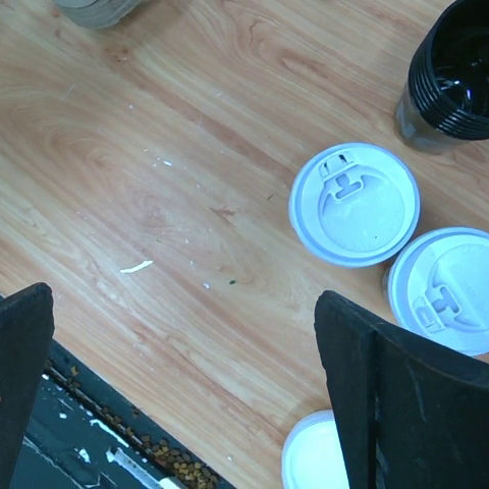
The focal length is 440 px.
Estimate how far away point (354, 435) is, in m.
0.109
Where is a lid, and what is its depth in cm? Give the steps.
Location: (356, 198)
Endpoints: (335, 262), (374, 146)
Size in the image = sqrt((374 - 335)^2 + (262 - 146)^2) = 122 px
Physical size: about 8.6 cm
Depth = focal length * physical size / size in the image = 440 * 8.6 / 122 = 31.0 cm
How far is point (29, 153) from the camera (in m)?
0.457
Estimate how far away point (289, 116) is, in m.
0.417
